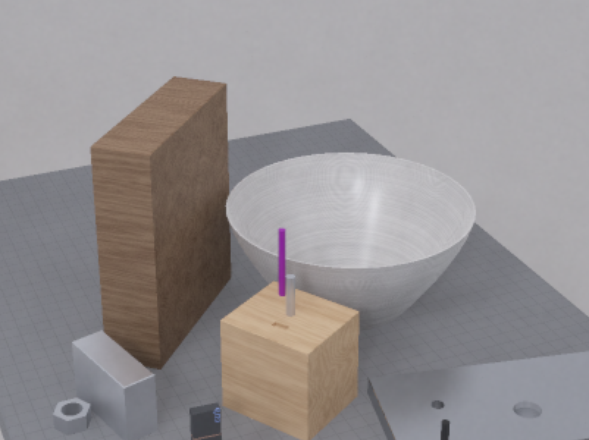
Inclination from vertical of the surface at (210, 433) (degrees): 0
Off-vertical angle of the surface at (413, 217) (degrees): 32
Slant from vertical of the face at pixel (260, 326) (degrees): 89
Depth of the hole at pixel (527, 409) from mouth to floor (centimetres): 0.6
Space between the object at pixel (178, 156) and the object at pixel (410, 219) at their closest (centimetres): 0.5
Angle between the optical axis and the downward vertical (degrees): 62
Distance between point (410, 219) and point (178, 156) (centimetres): 26.6
